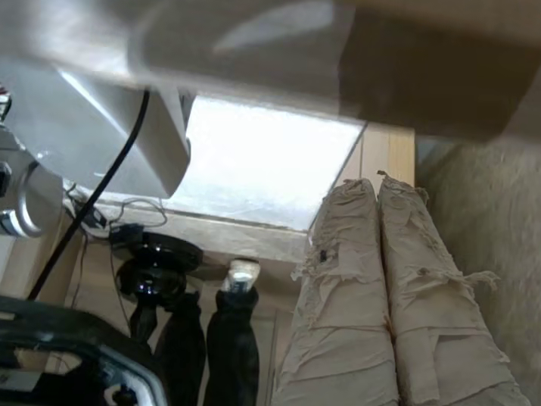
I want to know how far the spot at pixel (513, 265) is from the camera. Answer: ~55.7 centimetres
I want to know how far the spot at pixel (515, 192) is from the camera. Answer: ~57.8 centimetres
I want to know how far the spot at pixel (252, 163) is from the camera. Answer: ~107.3 centimetres
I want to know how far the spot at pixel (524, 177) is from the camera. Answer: ~56.0 centimetres
